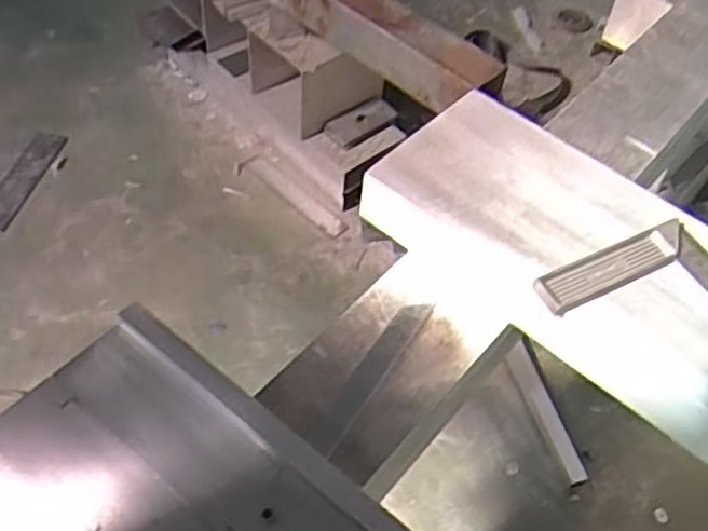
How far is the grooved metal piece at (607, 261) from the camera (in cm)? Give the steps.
Edges: (538, 296), (682, 226)
Actual span: about 11.6 cm
Span in pixels = sqrt((682 - 538)^2 + (296 - 226)^2) = 160 px
Focal length: about 760 px
Depth = focal length * actual span / span in pixels = 760 * 11.6 / 160 = 55.1 cm
